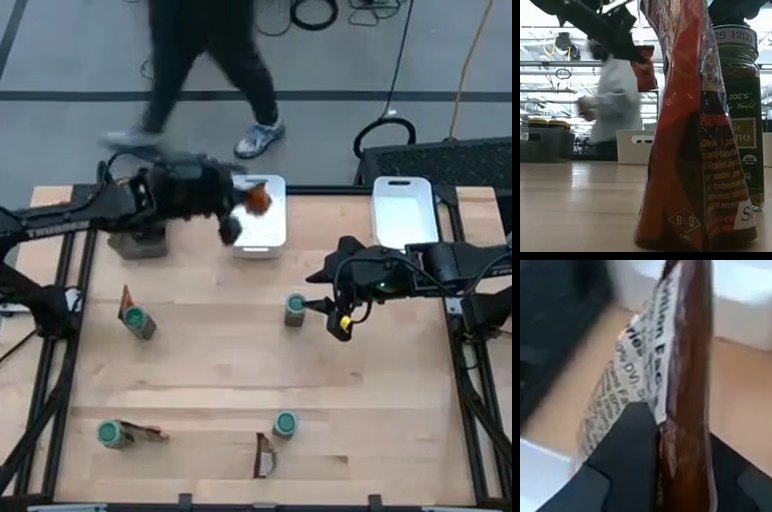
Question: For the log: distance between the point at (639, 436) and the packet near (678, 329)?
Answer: 2.0cm

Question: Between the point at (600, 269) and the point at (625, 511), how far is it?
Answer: 50.5cm

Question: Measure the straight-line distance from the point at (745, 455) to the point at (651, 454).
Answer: 33.9cm

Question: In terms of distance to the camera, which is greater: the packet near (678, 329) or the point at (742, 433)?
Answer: the point at (742, 433)

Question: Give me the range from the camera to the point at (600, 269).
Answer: 54.2cm

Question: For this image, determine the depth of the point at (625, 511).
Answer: 6.2cm

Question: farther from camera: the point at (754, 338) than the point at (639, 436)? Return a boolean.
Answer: true

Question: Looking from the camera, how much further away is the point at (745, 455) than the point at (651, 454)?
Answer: 32.7cm

